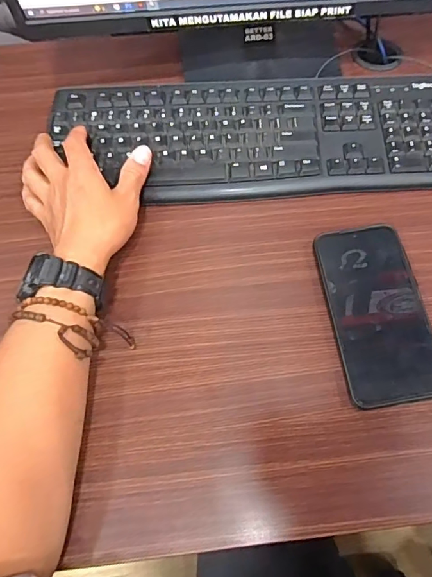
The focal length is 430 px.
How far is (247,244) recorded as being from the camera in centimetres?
40.8

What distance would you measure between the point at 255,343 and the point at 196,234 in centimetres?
12.4

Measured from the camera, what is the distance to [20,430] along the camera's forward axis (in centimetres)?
29.9

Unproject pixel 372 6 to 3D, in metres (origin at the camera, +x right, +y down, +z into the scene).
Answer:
(0.173, -0.308, 0.444)

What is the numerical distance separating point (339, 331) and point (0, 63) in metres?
0.566

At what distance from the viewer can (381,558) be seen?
918 millimetres

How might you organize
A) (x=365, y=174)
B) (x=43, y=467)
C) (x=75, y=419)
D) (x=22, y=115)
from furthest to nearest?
(x=22, y=115) → (x=365, y=174) → (x=75, y=419) → (x=43, y=467)

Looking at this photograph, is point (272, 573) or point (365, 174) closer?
point (365, 174)

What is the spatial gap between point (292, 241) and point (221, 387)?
0.150 m

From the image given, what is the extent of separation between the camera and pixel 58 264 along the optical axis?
358mm

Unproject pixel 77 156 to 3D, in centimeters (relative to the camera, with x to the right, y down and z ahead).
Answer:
(-12.5, -12.3, 41.7)

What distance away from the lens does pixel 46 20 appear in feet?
1.514

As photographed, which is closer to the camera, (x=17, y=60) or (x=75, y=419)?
(x=75, y=419)

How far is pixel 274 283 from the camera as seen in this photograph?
0.389 metres

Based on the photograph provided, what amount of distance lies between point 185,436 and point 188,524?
0.059 metres

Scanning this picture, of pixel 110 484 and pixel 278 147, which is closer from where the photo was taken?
pixel 110 484

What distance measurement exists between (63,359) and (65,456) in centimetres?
6.6

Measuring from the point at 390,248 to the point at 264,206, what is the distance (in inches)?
5.03

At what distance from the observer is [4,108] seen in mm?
547

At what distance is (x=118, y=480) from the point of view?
33.6 cm

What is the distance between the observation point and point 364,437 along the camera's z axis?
321 mm

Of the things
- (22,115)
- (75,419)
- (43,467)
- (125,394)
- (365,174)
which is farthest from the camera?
(22,115)

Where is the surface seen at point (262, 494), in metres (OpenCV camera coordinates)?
(0.036, 0.148, 0.313)
